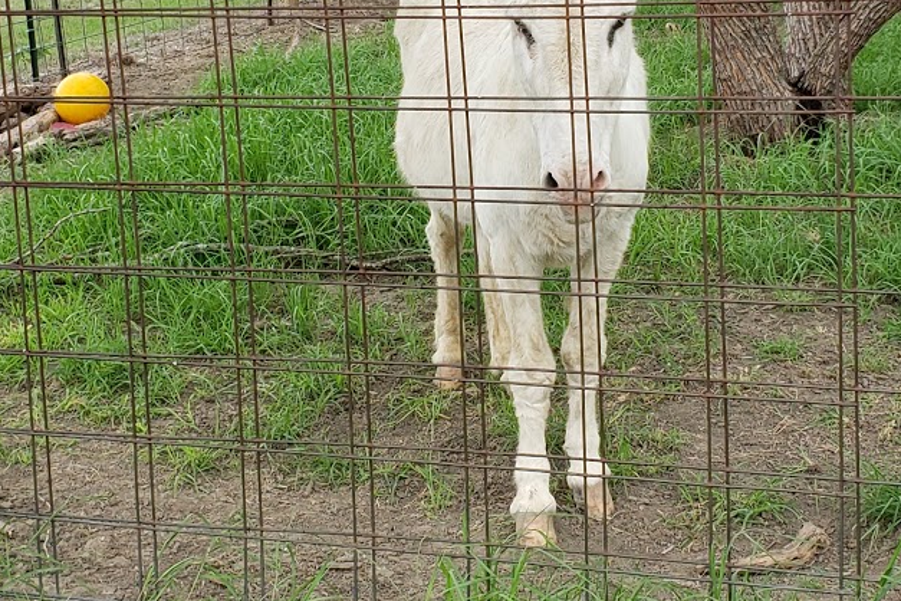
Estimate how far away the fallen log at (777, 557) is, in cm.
344.3
